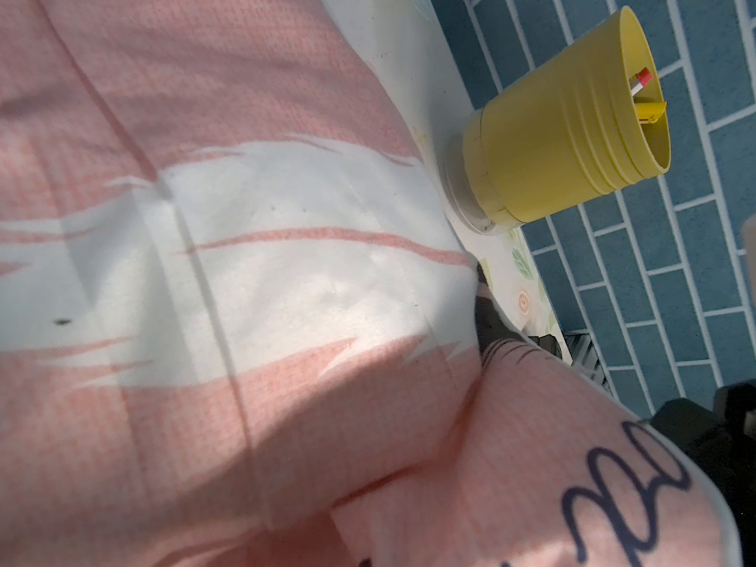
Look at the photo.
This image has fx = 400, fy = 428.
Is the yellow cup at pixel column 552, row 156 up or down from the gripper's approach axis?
up
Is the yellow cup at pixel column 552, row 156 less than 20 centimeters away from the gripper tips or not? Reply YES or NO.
NO
